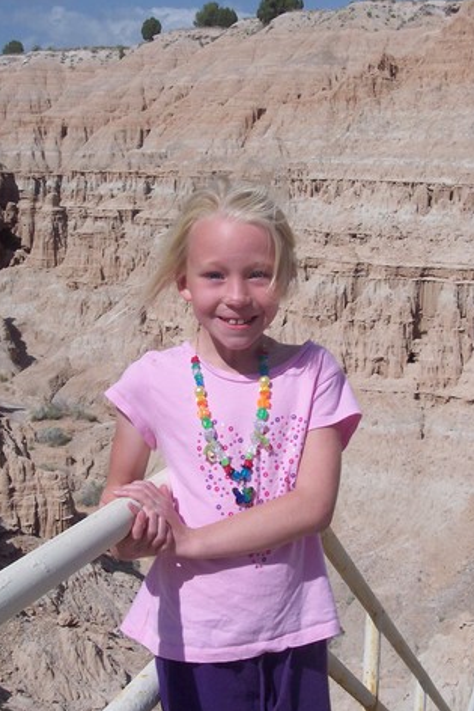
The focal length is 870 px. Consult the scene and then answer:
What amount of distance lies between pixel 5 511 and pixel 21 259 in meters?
29.0

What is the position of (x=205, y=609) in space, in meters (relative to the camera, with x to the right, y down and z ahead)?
(-0.09, 0.71, 2.46)

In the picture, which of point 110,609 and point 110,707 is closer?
point 110,707

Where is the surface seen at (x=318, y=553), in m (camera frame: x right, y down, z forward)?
(0.25, 0.60, 2.66)

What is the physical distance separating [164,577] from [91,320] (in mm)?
35767

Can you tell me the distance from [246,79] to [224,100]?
1.36m

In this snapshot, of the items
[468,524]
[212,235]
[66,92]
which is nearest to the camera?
[212,235]

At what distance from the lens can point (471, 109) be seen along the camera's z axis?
1066 inches

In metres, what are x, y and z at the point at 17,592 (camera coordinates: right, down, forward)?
(-0.42, 0.46, 1.69)

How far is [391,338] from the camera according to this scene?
24.3 metres

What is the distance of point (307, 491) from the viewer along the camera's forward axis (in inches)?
96.7

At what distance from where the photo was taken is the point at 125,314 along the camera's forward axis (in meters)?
35.0

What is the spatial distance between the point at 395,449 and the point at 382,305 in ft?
13.9

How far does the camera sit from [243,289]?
2610 millimetres

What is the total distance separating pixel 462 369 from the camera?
77.3ft

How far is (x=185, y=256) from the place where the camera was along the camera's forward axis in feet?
9.05

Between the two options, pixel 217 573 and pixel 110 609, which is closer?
pixel 217 573

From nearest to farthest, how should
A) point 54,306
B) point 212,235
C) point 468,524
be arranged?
1. point 212,235
2. point 468,524
3. point 54,306

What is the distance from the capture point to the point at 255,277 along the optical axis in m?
2.65

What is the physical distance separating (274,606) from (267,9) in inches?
2512

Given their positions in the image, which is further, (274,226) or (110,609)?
(110,609)

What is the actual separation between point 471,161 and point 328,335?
674 centimetres

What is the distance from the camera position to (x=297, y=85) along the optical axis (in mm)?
36291
